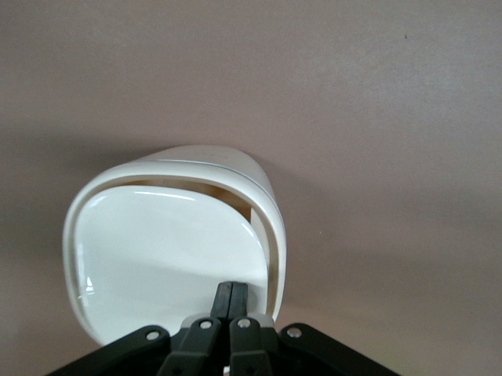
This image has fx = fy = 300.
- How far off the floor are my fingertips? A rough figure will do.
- ~149mm.
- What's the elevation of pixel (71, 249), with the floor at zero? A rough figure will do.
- ~134mm.
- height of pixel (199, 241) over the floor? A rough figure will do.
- ~138mm.
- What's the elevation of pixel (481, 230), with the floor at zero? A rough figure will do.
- ~0mm.
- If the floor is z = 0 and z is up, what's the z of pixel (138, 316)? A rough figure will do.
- ~135mm.
